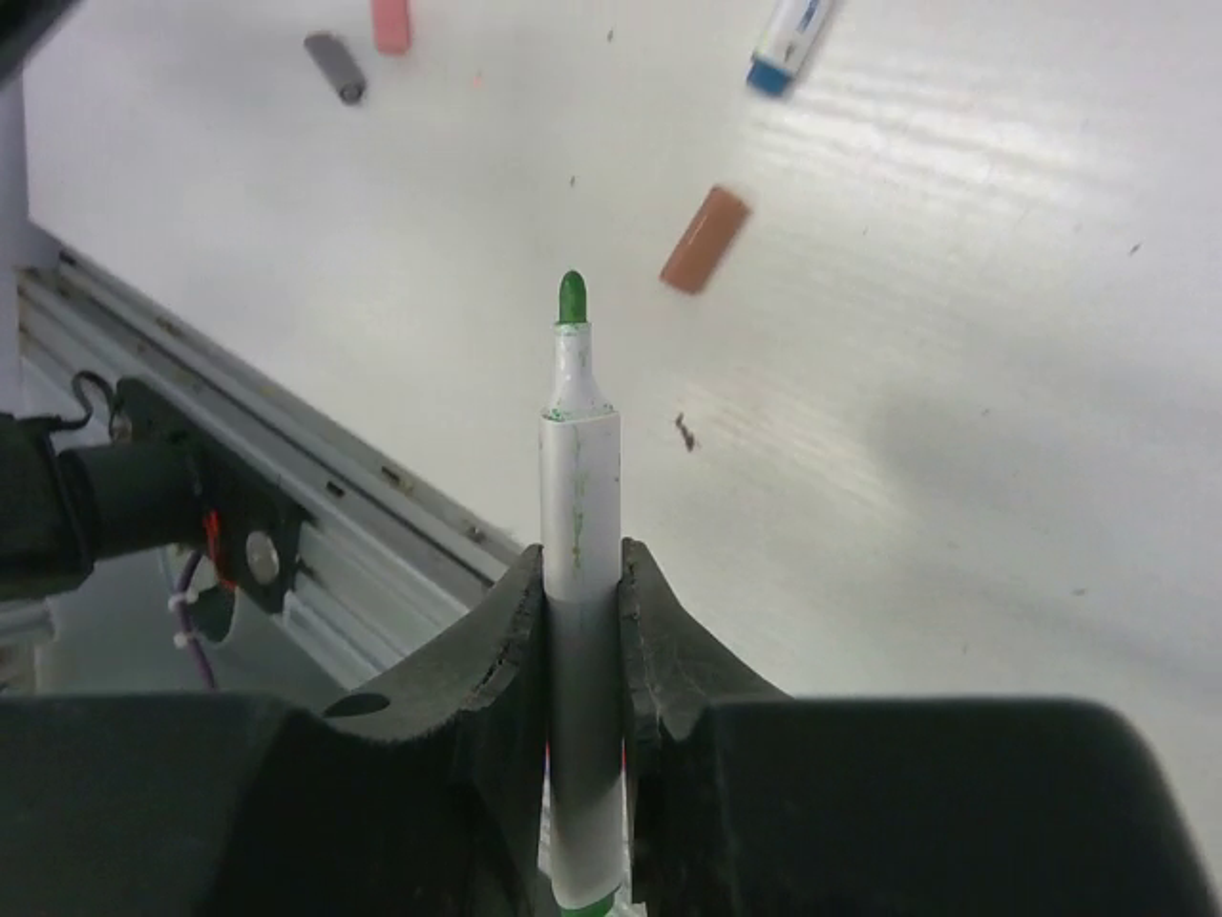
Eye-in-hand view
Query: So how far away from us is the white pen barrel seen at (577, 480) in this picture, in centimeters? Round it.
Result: approximately 11 cm
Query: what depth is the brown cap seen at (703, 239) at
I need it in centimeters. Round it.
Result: approximately 22 cm
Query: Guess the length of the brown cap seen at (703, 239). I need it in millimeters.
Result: approximately 32 mm
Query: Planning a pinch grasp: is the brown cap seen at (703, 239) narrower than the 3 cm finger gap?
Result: yes
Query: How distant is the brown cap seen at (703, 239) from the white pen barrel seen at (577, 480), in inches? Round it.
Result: approximately 5 in
